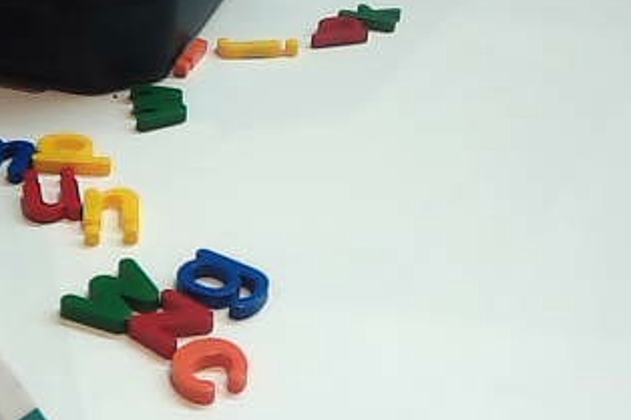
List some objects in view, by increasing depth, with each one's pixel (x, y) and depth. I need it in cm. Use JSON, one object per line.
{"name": "red plastic letter", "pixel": [157, 330], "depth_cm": 29.0}
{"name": "red plastic letter", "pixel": [69, 203], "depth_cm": 34.3}
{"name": "yellow plastic letter", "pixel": [125, 201], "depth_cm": 34.6}
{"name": "yellow plastic letter", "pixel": [55, 151], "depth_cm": 37.0}

